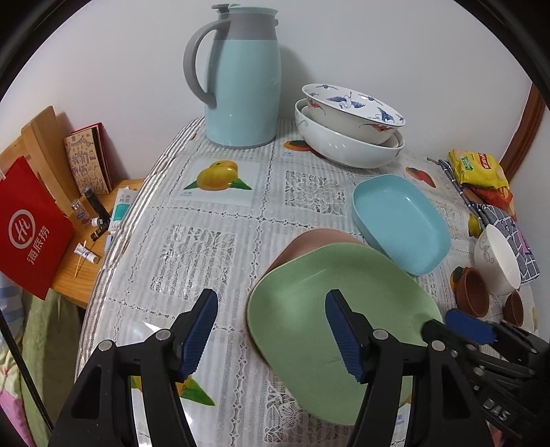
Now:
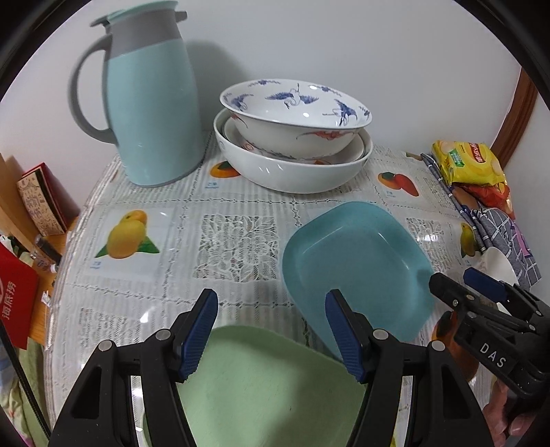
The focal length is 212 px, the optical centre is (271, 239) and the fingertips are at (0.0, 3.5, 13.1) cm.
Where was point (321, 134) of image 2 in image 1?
[375, 126]
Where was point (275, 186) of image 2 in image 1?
[341, 157]
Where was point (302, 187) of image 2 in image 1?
[358, 162]
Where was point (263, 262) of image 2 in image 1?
[335, 203]
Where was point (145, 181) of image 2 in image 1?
[228, 143]
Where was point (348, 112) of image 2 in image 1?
[387, 117]
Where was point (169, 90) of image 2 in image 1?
[263, 78]
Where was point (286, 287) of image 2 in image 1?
[352, 222]
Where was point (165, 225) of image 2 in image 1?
[254, 173]
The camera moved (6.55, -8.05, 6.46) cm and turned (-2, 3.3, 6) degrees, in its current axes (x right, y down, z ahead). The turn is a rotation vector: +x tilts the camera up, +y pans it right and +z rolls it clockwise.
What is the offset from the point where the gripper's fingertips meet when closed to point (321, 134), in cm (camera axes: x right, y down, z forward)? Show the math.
In image 1: (375, 126)
Lens distortion: too large to triangulate
Estimated depth ≈ 17.0 cm
Right of the camera ≈ 4.5 cm
Down from the camera ≈ -9.4 cm
From the fingertips = (right, down, depth) - fingertips = (4.5, -9.4, 17.0) - (0.0, 3.5, 13.1) = (4.5, -12.9, 3.9) cm
Between the fingers? no
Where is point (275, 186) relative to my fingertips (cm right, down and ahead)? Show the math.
In image 1: (341, 157)
Lens distortion: too large to triangulate
Estimated depth ≈ 21.2 cm
Right of the camera = (x - centre x) × depth / focal length = (275 - 271) × 21.2 / 212 = 0.4 cm
Down from the camera = (y - centre y) × depth / focal length = (186 - 239) × 21.2 / 212 = -5.3 cm
From the fingertips = (right, down, depth) - fingertips = (0.4, -5.3, 21.2) - (0.0, 3.5, 13.1) = (0.4, -8.8, 8.1) cm
Between the fingers? no
